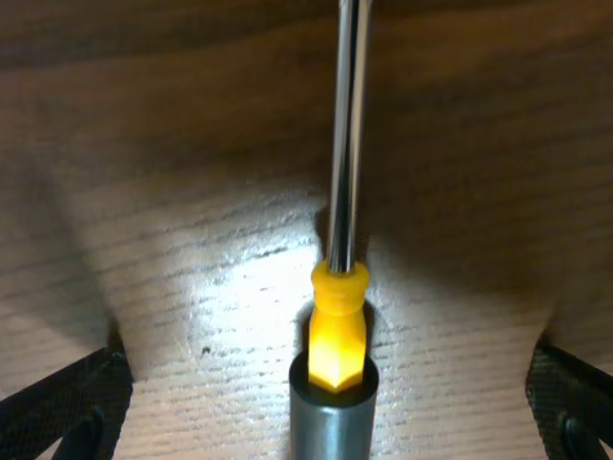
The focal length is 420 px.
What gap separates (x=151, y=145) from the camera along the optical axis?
7.3cm

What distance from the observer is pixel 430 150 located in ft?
0.231

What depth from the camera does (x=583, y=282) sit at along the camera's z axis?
8.0 cm

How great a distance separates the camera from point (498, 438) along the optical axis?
101 mm

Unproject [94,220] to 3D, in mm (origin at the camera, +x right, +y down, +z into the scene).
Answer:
(-40, -2, 80)

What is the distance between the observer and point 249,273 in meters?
0.083

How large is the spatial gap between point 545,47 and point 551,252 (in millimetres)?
37

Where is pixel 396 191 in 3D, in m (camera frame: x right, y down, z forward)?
(0.016, -0.007, 0.074)

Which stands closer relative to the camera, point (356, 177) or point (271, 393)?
point (356, 177)

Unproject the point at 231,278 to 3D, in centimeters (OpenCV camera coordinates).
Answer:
(-1.5, 1.0, 8.4)

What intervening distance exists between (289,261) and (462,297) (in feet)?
0.117

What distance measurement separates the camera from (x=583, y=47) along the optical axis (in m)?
0.062

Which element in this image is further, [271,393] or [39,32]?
[271,393]

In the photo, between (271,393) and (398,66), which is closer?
(398,66)

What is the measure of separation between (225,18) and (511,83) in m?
0.046

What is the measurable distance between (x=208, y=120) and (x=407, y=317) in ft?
0.178

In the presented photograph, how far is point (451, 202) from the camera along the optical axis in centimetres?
7.4

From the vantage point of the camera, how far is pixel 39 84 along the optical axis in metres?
0.070

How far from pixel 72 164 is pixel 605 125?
9.2cm

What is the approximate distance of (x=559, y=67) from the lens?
0.063 meters
